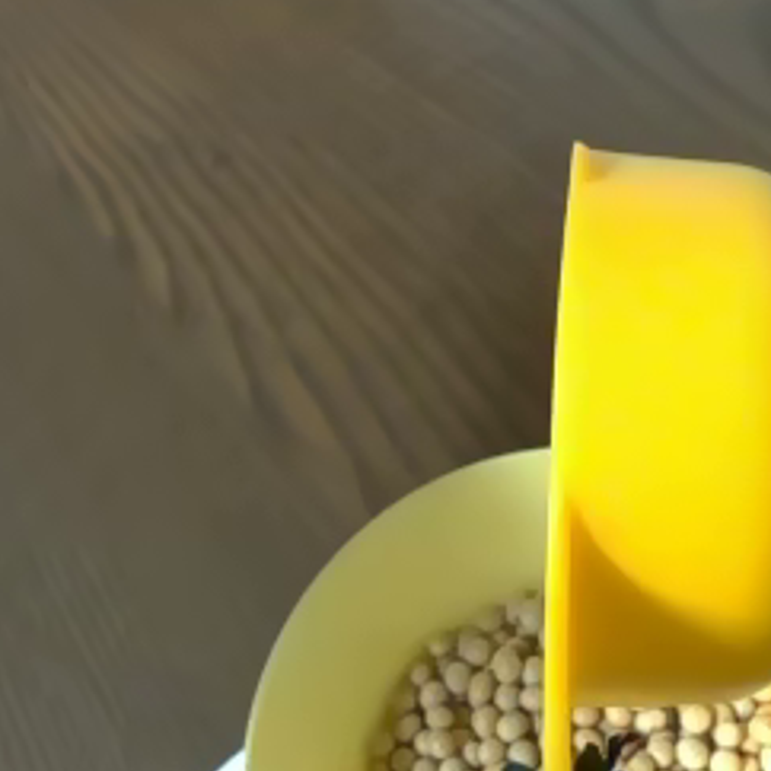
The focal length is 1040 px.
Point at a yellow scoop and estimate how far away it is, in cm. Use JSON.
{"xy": [705, 364], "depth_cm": 10.1}
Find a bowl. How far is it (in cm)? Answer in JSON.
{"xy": [444, 555], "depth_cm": 23.8}
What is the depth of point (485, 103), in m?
0.425
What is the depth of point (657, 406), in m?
0.099
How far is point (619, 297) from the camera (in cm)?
10.2
